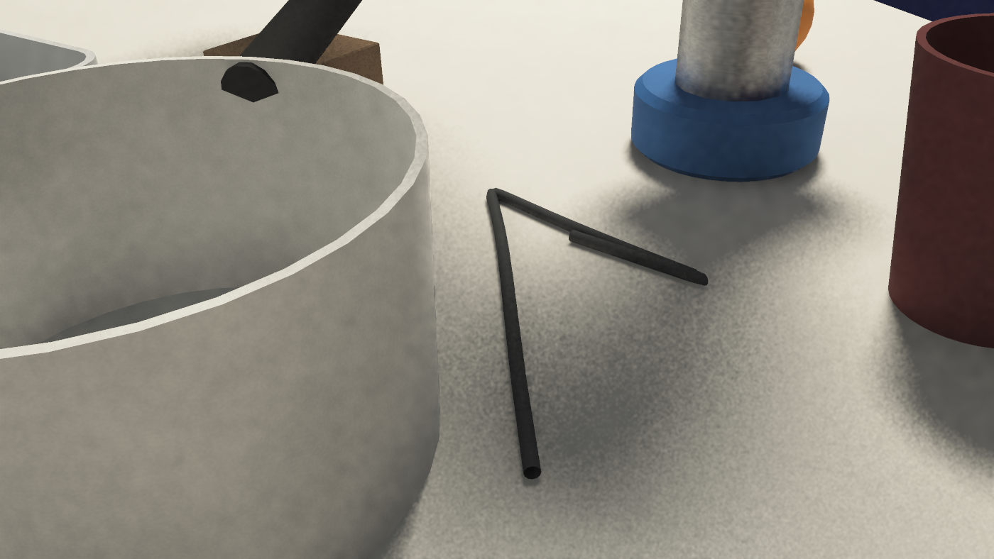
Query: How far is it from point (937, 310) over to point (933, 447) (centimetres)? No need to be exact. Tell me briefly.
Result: Just about 6 cm.
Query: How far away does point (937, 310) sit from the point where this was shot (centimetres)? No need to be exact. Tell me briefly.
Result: Approximately 29 cm.
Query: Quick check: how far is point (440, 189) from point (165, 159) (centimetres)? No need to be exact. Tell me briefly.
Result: Around 14 cm, point to point.
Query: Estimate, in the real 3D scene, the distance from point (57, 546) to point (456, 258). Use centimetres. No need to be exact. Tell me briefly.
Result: It comes to 21 cm.
